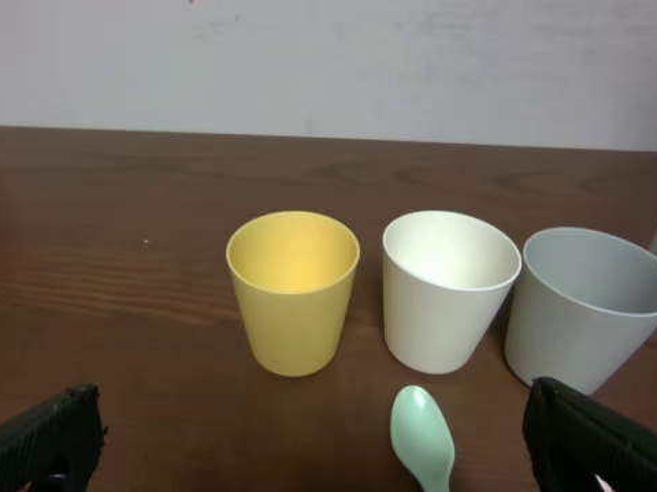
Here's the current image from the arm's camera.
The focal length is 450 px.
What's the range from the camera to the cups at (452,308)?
0.237 metres.

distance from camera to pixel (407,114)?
0.563 metres.

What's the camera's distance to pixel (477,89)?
0.542 metres.

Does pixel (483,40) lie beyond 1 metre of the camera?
No.

